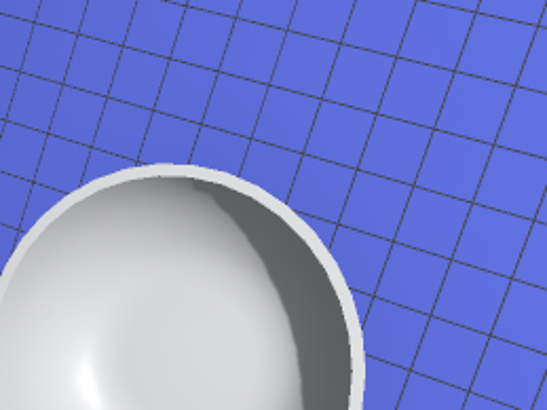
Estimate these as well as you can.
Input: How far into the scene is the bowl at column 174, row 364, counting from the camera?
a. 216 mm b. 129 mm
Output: a
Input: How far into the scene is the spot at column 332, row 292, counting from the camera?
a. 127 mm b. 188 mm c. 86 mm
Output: b
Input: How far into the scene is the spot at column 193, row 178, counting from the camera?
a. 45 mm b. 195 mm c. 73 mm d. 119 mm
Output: b
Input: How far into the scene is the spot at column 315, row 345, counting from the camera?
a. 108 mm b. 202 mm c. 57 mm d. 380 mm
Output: b
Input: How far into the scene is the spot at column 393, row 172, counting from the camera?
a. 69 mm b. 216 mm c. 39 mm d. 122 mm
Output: b
